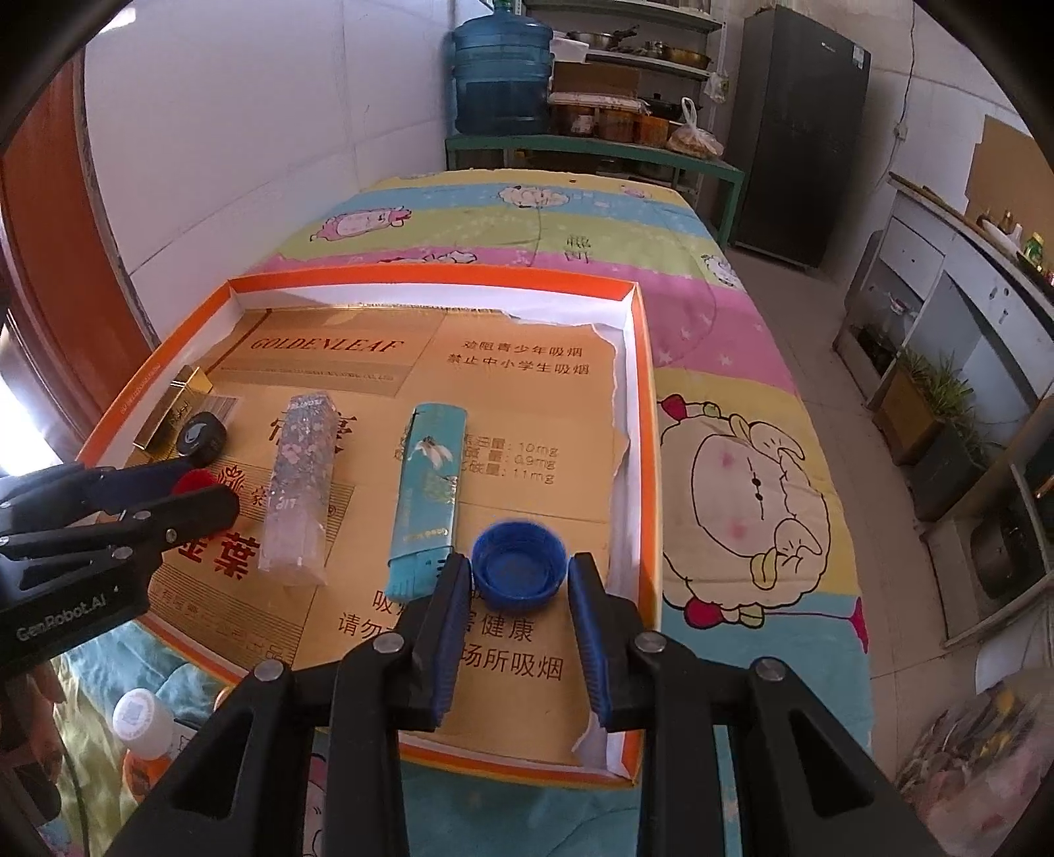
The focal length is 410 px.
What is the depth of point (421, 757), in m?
0.077
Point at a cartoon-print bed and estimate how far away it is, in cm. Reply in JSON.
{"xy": [757, 368], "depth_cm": 22.1}
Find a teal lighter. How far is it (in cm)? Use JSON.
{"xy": [429, 501], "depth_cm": 14.1}
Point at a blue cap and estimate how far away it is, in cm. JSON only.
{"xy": [520, 567], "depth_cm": 13.2}
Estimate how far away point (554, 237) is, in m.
0.329
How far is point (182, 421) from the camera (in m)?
0.172
